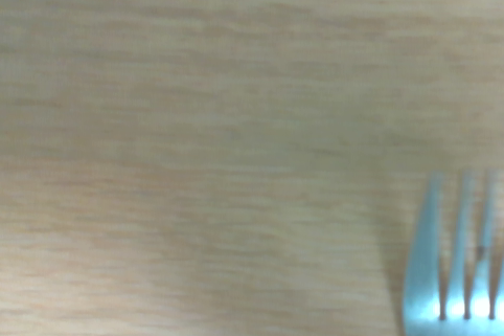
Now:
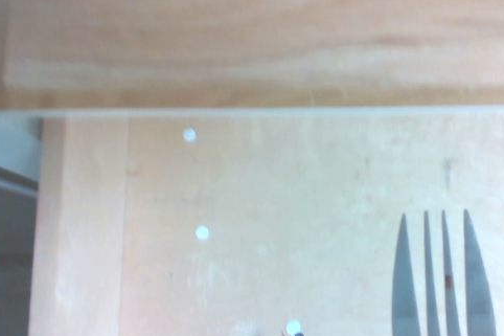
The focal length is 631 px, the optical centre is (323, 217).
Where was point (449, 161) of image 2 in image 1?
out of view
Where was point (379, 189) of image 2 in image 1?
out of view
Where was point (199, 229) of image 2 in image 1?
out of view
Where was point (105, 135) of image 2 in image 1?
out of view
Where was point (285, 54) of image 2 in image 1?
out of view
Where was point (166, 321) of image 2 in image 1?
out of view
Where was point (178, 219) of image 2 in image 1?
out of view
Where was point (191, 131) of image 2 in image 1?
out of view
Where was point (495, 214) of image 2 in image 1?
out of view
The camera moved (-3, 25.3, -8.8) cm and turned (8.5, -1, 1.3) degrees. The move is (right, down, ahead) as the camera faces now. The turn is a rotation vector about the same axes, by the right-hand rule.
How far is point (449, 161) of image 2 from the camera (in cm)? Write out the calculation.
Same point in image 1: out of view, so can't triangulate
Depth by eye ≈ 40.2 cm
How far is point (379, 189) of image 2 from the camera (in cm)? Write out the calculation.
Same point in image 1: out of view, so can't triangulate
Depth by eye ≈ 40.2 cm
